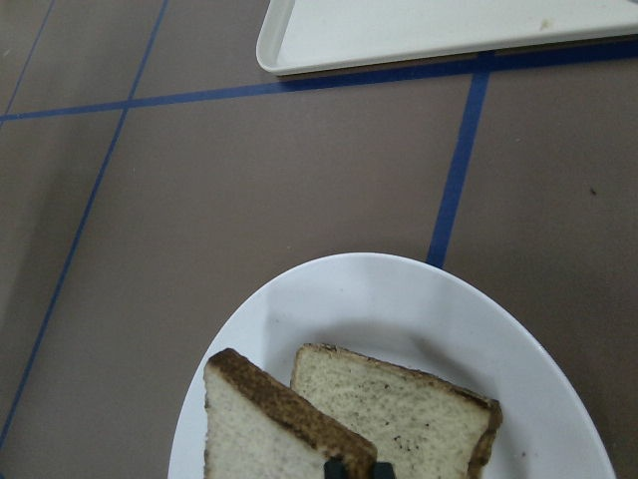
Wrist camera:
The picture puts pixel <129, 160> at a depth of 47.6 centimeters.
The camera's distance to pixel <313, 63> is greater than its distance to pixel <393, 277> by 12.9 centimeters.
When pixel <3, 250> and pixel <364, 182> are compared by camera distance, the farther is pixel <3, 250>.
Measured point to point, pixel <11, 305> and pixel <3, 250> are 10.7 centimeters apart.
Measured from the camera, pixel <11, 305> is 52.8 centimeters away.
